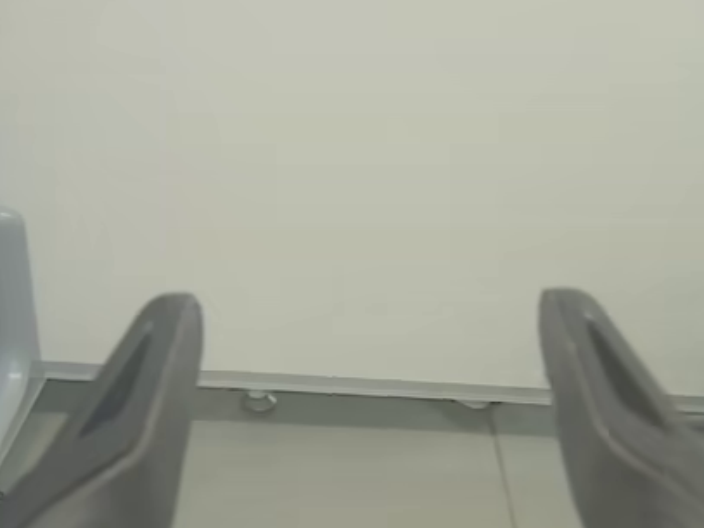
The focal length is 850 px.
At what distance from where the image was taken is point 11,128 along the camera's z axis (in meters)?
0.669

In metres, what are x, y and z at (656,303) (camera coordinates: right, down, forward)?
(0.287, 0.038, 0.800)

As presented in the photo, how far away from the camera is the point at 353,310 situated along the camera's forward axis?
78.3 cm

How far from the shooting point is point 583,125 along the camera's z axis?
0.695 m

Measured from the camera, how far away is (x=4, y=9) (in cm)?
61.8

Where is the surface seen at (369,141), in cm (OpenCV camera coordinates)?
(1.4, -10.1, 69.4)

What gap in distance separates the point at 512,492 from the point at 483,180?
11.61 inches

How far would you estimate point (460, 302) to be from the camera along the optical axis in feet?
2.577

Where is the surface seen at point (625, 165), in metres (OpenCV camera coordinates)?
(0.234, -0.084, 0.718)

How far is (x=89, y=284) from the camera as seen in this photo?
0.751 meters

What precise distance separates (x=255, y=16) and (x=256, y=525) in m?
0.422

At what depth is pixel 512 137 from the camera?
699 millimetres

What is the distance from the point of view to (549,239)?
75.5 cm

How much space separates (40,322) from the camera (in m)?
0.770

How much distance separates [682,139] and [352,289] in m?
0.315
